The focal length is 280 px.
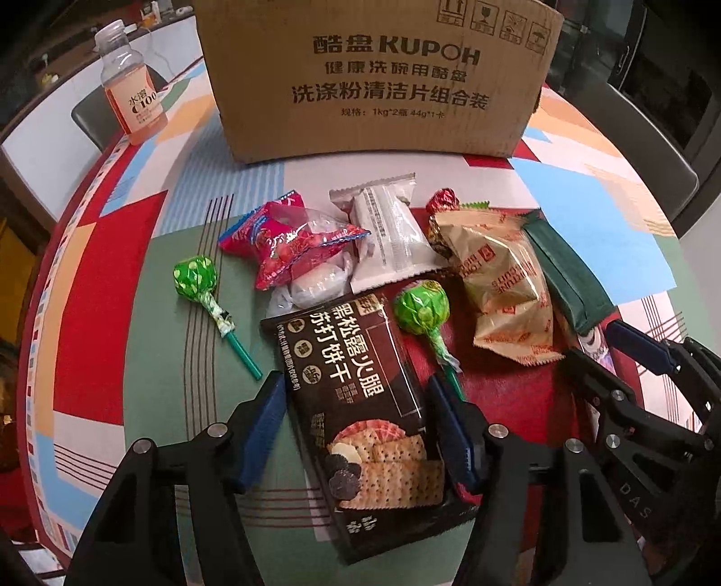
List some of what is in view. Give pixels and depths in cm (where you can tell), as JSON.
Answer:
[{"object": "orange-labelled bottle", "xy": [131, 95]}, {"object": "black cracker pack", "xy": [361, 406], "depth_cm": 10.6}, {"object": "red candy bag", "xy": [284, 244], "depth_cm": 11.9}, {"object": "green lollipop", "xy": [422, 307], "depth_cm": 11.5}, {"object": "white pack", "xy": [388, 235], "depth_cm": 12.8}, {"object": "cardboard box", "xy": [379, 81], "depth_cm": 13.1}]

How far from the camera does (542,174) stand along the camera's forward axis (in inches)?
7.68

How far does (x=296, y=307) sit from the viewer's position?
0.434 ft

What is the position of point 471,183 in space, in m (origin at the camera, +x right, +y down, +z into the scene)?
(0.085, -0.092, 0.180)

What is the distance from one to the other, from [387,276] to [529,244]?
0.262ft

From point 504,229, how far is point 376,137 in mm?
114

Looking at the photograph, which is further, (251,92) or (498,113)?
(498,113)

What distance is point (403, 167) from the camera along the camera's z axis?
0.605 feet

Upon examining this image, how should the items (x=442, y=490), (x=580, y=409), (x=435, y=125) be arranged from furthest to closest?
(x=435, y=125), (x=580, y=409), (x=442, y=490)

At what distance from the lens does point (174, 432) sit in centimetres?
10.9

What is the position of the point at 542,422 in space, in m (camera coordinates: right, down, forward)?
(0.096, 0.060, 0.111)

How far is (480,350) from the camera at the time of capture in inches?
4.96

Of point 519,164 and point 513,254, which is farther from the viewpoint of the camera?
point 519,164

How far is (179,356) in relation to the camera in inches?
4.94

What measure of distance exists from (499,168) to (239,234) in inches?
8.19

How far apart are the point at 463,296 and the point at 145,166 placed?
327 millimetres

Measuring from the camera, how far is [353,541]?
0.276 ft

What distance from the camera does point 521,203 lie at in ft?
0.57
